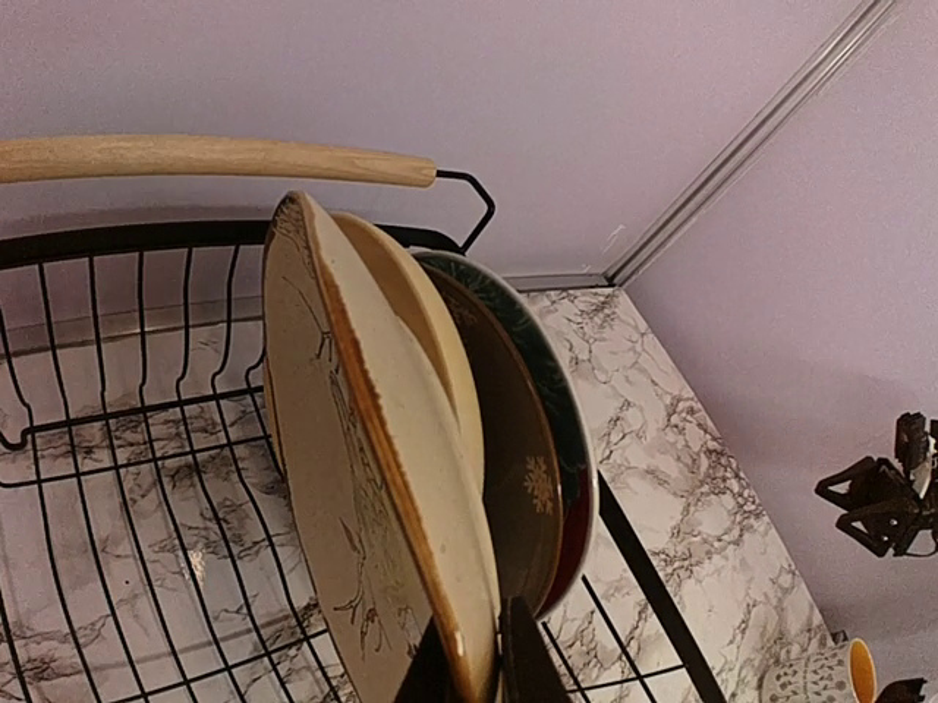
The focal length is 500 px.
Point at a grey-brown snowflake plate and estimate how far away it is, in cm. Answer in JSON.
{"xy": [522, 498], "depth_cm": 19.1}
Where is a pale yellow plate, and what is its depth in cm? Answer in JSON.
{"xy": [375, 410], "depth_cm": 7.0}
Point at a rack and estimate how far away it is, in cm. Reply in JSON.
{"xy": [154, 579], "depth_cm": 23.7}
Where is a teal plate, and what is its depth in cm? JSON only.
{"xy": [551, 384], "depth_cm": 19.0}
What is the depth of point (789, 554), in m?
0.611
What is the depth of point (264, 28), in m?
0.217
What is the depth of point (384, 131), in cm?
33.2
